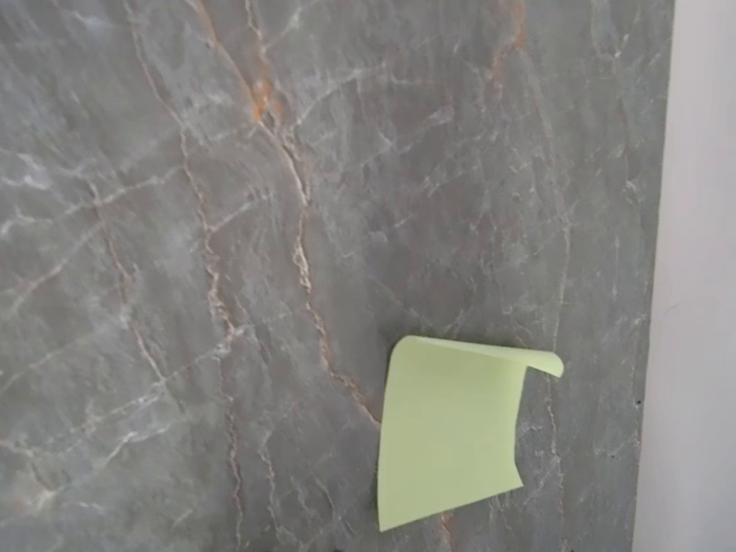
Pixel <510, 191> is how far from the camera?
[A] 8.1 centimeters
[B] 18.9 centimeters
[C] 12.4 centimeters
B
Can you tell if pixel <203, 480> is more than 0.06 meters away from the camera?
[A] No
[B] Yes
B
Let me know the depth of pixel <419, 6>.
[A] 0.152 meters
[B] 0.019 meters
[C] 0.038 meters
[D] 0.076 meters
A
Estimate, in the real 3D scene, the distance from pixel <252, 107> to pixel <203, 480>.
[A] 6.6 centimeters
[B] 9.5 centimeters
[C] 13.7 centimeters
B
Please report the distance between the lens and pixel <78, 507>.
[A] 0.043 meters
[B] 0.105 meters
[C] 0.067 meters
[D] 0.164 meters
B
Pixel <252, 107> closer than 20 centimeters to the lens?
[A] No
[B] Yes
B
